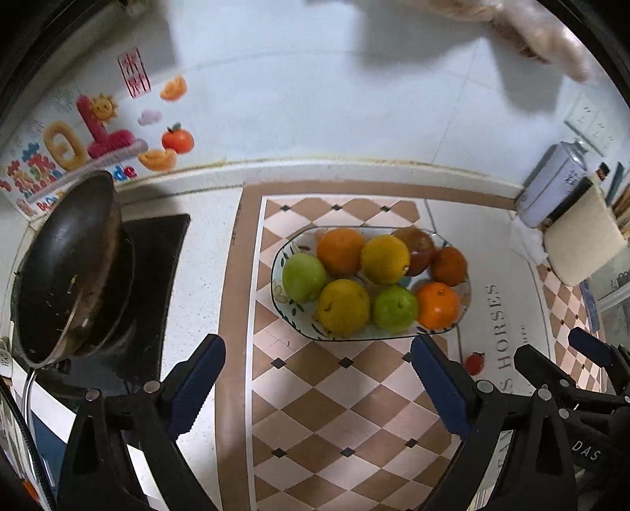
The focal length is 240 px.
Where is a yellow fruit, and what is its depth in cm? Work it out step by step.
Pixel: (386, 256)
Edge pixels: (360, 259), (410, 259)
Apparent size = 410 - 360 = 50 px
Actual size ≈ 5.5 cm
Depth = focal length · actual size / apparent size = 240 · 5.5 / 50 = 26.4 cm
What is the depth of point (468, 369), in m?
0.260
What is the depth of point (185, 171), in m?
0.376
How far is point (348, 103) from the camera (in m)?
0.285
